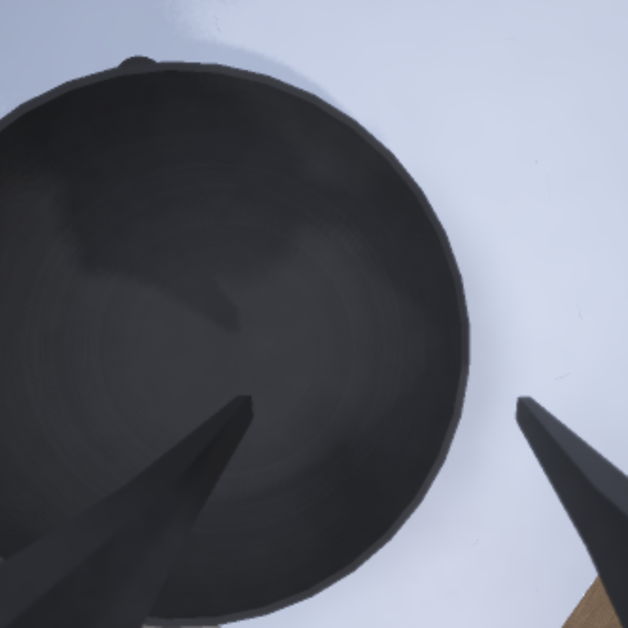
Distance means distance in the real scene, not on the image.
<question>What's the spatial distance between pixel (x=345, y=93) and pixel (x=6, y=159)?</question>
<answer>~136 millimetres</answer>
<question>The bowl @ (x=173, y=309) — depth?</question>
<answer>~221 millimetres</answer>
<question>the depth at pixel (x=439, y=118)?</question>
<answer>~224 millimetres</answer>
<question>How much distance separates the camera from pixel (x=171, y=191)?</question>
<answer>~215 millimetres</answer>
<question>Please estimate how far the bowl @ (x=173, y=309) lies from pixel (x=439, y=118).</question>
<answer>~150 millimetres</answer>
